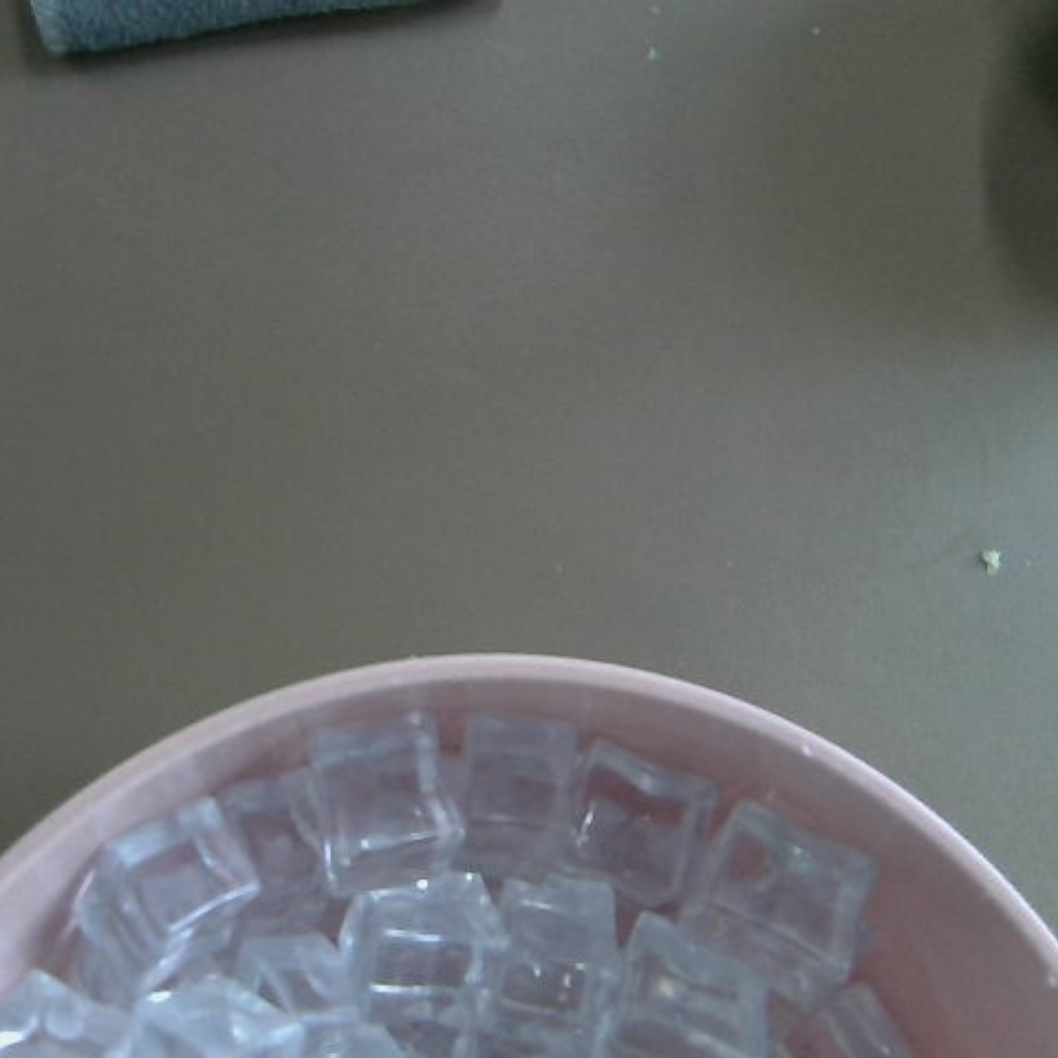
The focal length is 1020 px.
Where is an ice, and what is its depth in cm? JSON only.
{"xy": [781, 891], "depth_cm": 17.5}
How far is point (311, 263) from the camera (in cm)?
25.9
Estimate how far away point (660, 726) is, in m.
0.164
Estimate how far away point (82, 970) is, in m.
0.170
